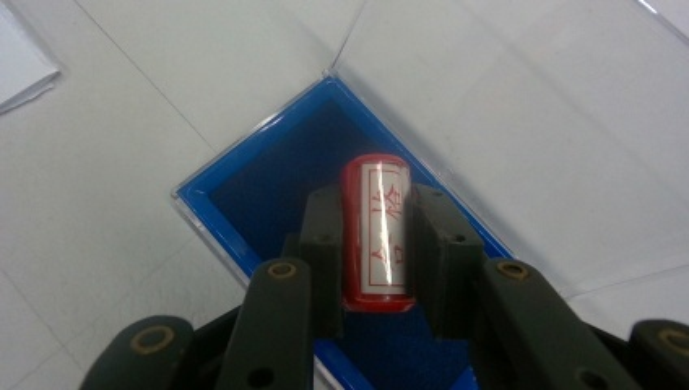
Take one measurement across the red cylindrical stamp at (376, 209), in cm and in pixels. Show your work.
True size ≈ 4.1 cm
Opposite edges: (376, 155), (378, 311)
Size in the image = √((378 − 376)² + (311 − 155)²) = 156 px
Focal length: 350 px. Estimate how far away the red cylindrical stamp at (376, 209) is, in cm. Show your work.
Depth = focal length × true size / size in the image = 350 × 4.1 / 156 = 9.2 cm
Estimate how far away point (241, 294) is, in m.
0.145
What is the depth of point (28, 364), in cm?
13.1
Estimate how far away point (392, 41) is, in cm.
18.2
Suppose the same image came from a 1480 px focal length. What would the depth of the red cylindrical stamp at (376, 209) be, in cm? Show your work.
Depth = focal length × true size / size in the image = 1480 × 4.1 / 156 = 38.9 cm
